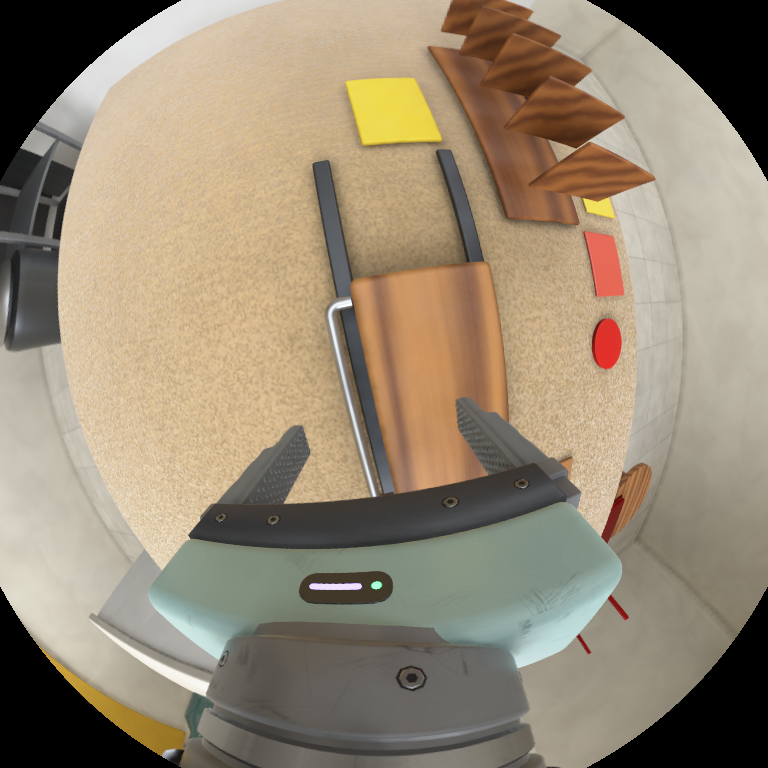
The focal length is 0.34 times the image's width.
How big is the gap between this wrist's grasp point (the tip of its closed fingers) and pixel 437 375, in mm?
75

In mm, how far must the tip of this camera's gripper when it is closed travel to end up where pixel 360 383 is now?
68

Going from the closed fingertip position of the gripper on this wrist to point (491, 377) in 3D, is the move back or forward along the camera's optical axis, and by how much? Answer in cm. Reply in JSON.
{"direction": "forward", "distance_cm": 4.6}

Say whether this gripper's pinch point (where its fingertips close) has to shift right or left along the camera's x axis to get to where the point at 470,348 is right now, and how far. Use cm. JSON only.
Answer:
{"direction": "right", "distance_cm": 7.9}

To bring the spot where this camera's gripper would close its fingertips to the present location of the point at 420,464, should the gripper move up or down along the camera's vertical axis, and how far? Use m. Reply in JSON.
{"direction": "down", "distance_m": 0.046}

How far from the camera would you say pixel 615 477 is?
1.080 ft

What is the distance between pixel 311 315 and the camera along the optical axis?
0.232 metres

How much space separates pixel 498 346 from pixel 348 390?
0.460 feet

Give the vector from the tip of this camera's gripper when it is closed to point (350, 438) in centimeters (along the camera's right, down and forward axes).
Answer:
(-3.2, 2.4, 7.9)

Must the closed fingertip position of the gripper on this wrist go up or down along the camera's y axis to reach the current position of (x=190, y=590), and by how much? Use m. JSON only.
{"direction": "down", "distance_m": 0.017}

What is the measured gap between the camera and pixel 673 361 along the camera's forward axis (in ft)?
3.804

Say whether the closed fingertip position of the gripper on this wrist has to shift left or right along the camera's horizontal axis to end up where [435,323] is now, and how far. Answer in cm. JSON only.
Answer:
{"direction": "right", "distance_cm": 4.6}

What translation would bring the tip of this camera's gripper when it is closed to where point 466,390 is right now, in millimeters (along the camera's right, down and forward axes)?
(78, -25, 47)

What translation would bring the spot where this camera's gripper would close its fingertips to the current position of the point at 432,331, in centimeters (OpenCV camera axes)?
(4.4, -7.6, 3.2)

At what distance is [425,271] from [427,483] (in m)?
0.200

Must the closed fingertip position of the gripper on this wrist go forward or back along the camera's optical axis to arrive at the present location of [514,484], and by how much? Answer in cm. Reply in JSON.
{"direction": "back", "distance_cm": 12.1}

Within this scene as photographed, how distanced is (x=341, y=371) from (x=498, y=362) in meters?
0.142

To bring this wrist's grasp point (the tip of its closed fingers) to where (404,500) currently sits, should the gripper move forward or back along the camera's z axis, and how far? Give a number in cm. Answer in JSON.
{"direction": "back", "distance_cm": 11.6}

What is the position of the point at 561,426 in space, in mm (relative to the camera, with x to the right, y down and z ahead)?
(233, 56, 286)

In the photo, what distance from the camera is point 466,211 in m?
0.212
